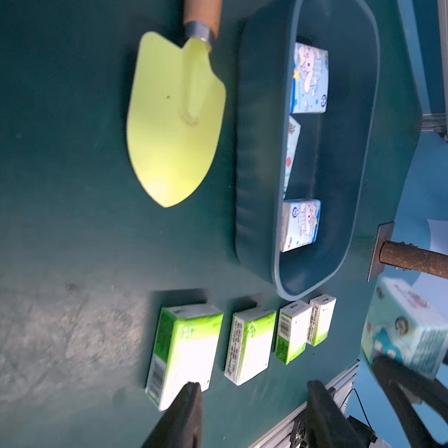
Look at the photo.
Along the approach axis only, how far from the fingertips to the blue-grey storage box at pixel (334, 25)? A rough figure will do. Answer: about 229 millimeters
left/right + up/down from the tool axis to the yellow-green trowel
A rough figure will do. Answer: left by 53 millimeters, then up by 90 millimeters
Find the depth of the yellow-green trowel. A rough figure will do. Answer: about 170 millimeters
The gripper should point straight at the blue-grey storage box. How far must it move in each in-plane direction? A rough figure will do. Answer: right by 73 millimeters, then up by 149 millimeters
